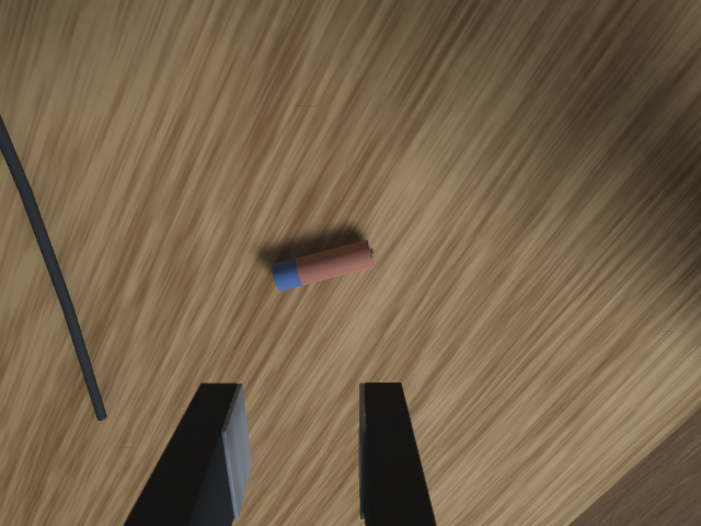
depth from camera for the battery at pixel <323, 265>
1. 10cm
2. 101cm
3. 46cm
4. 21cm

4

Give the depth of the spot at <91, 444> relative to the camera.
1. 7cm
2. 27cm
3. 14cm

2

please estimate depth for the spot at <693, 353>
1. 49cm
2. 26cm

2

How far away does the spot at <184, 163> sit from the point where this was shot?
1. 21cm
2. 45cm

1

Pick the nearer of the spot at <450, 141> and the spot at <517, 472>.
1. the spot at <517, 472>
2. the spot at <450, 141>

2

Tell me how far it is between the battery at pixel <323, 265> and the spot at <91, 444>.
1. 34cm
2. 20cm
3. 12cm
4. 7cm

2

